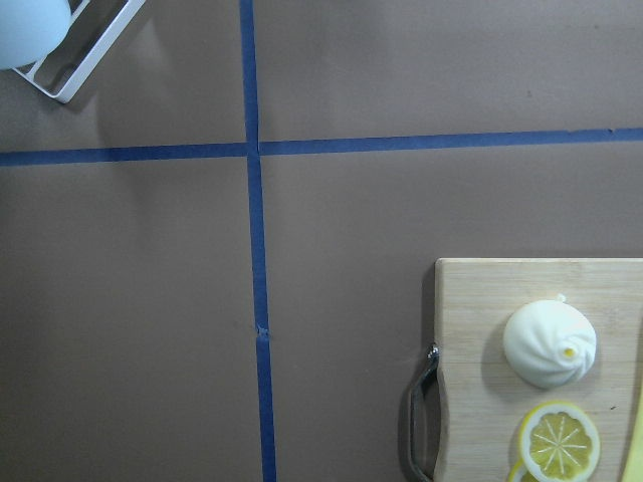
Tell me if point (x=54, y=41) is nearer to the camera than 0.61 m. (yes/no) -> yes
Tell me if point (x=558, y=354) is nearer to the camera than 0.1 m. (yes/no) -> no
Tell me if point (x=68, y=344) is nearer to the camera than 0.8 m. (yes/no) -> yes
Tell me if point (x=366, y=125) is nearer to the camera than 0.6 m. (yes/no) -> yes
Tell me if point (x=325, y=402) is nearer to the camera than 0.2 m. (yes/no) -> no
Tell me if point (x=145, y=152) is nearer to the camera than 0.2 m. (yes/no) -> no
